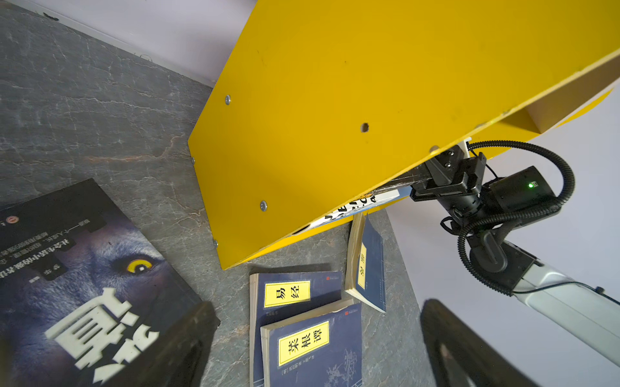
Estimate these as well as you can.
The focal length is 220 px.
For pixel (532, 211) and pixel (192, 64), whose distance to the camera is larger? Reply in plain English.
pixel (192, 64)
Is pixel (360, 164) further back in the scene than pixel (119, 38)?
No
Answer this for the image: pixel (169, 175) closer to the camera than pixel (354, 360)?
Yes
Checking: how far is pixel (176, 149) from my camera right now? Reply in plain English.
338 mm from the camera.
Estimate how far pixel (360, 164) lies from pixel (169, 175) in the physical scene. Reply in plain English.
I'd say 292 mm.
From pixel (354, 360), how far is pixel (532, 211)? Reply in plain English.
About 347 mm.
